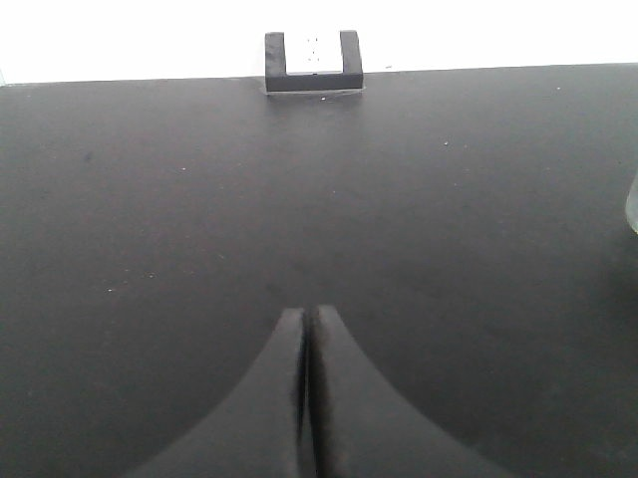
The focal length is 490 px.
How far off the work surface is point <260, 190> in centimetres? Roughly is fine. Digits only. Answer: 0
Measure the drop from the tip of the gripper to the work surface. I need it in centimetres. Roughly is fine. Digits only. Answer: 14
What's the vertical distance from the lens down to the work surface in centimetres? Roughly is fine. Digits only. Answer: 23
